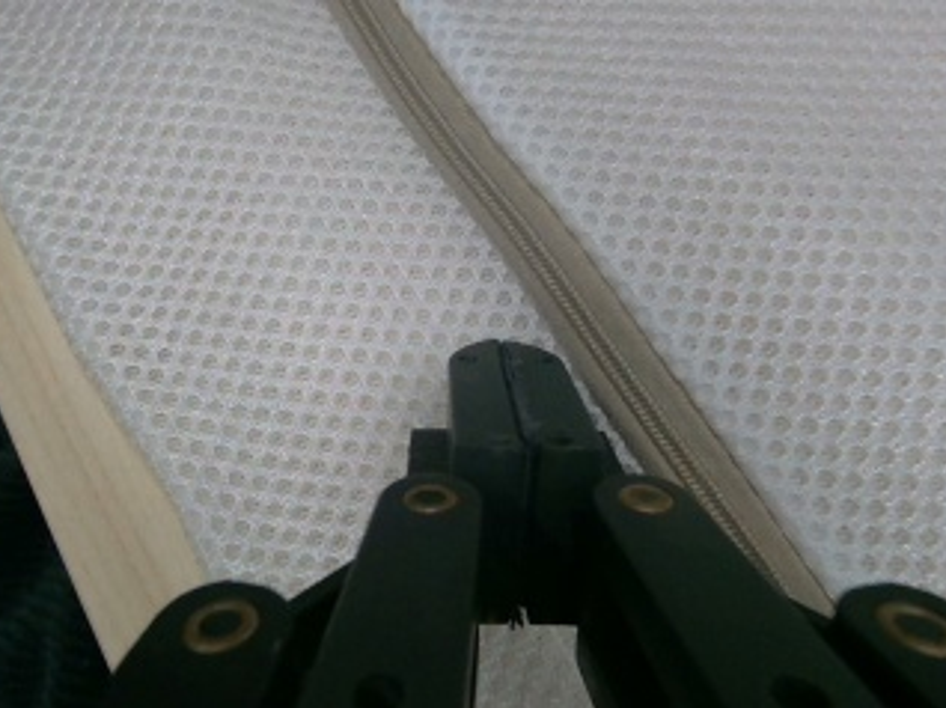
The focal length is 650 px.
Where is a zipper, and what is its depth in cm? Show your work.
Location: (587, 331)
Opposite edges: (552, 325), (607, 285)
Apparent size = √((607 − 552)² + (325 − 285)²) = 68 px
True size ≈ 1.2 cm
Distance = focal length × true size ÷ apparent size = 650 × 1.2 ÷ 68 = 11.5 cm
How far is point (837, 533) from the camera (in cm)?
10.5
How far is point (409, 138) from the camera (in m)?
0.127
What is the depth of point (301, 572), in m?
0.101
